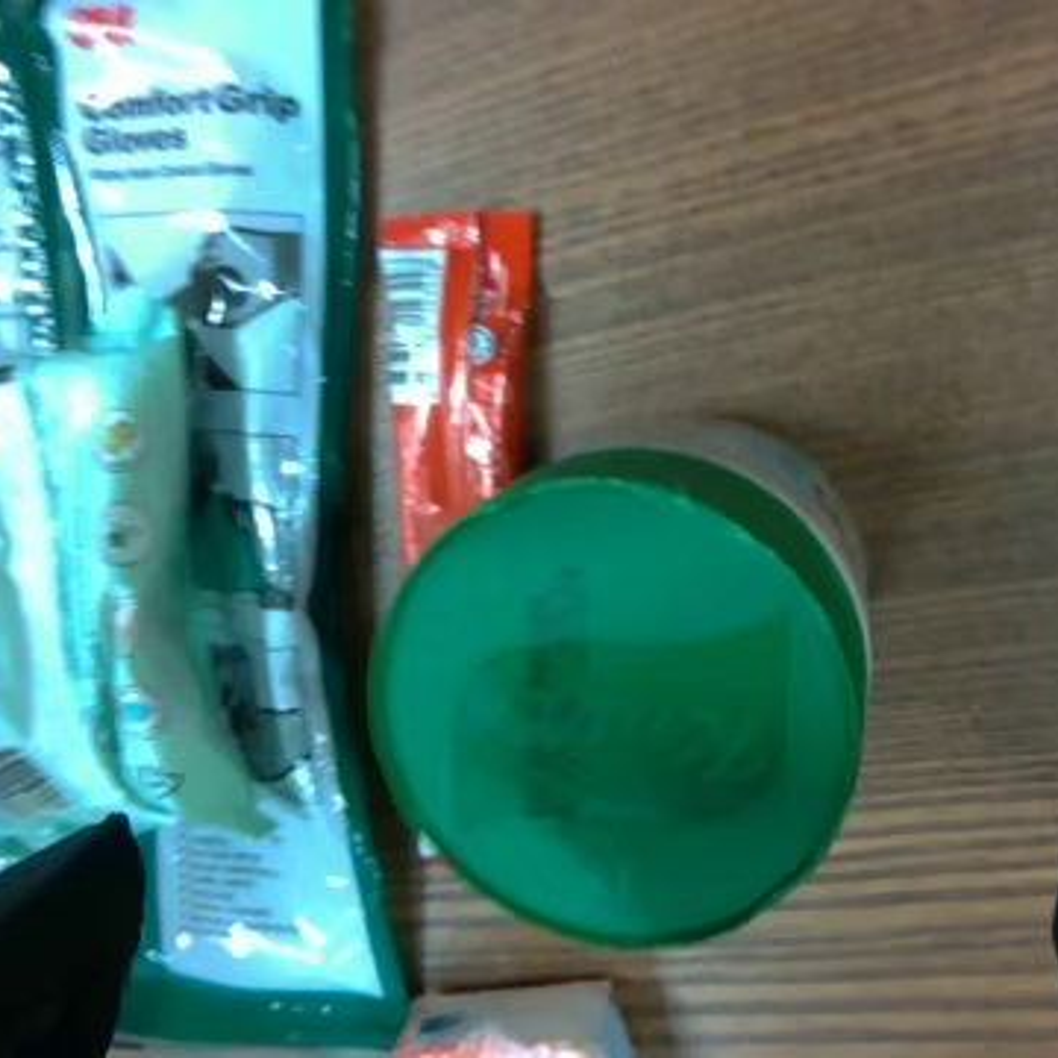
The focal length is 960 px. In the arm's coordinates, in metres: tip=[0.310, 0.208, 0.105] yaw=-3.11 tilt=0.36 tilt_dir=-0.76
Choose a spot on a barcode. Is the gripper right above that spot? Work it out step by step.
Barcode: at (409, 265)
Where the gripper would land: (654, 762)
Error right in the image ≈ -0.068 m
Error up in the image ≈ 0.070 m
Image right, in the arm's axes = (cos(yaw), sin(yaw)) = (cos(-3.11), sin(-3.11)) = (-1.000, -0.032)
Image up, in the arm's axes = (-sin(yaw), cos(yaw)) = (0.032, -1.000)
Move = error right × image right + error up × image up = -0.068 × (-1.000, -0.032) + 0.070 × (0.032, -1.000) = (0.070, -0.068) m
Goal = tip + move = (0.310, 0.208) + (0.070, -0.068) = (0.380, 0.140) m
Distance to move = √(0.070² + (-0.068)²) = 0.098 m
Lined up (within 0.02 m)? 0.098 ≥ 0.02, so no
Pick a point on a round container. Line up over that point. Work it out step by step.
Round container: at (624, 648)
Where the gripper would land: (654, 762)
Error right in the image ≈ -0.004 m
Error up in the image ≈ 0.015 m
Image right, in the arm's axes = (cos(yaw), sin(yaw)) = (cos(-3.11), sin(-3.11)) = (-1.000, -0.032)
Image up, in the arm's axes = (-sin(yaw), cos(yaw)) = (0.032, -1.000)
Move = error right × image right + error up × image up = -0.004 × (-1.000, -0.032) + 0.015 × (0.032, -1.000) = (0.004, -0.015) m
Goal = tip + move = (0.310, 0.208) + (0.004, -0.015) = (0.314, 0.193) m
Distance to move = √(0.004² + (-0.015)²) = 0.016 m
Lined up before moving (within 0.02 m)? 0.016 < 0.02, so yes
